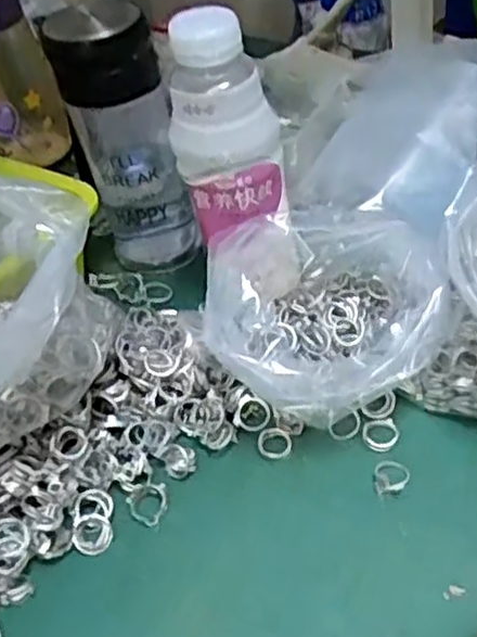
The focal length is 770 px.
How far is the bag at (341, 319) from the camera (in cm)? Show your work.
Endpoints: (203, 317), (447, 317)
Actual span ~ 15.1 cm
Apparent span = 447 - 203 = 244 px
Depth = focal length * actual span / apparent span = 770 * 15.1 / 244 = 47.7 cm
